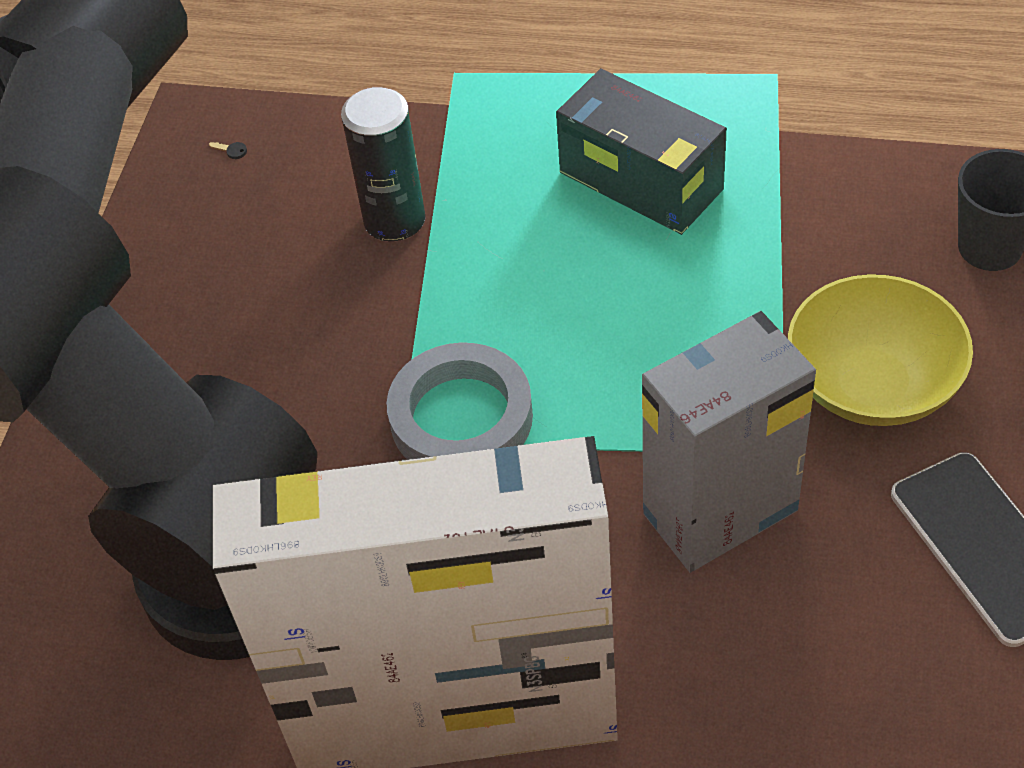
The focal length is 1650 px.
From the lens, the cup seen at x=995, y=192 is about 133 centimetres away.
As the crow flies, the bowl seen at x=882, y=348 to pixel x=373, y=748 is 51 centimetres.
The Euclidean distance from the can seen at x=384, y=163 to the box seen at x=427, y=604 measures 49 centimetres.
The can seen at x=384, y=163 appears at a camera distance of 131 centimetres.
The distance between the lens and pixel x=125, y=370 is 103 centimetres.
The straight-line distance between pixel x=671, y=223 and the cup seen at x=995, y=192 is 26 centimetres.
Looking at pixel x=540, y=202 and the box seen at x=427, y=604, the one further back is pixel x=540, y=202.
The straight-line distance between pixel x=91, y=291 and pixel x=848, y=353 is 59 centimetres.
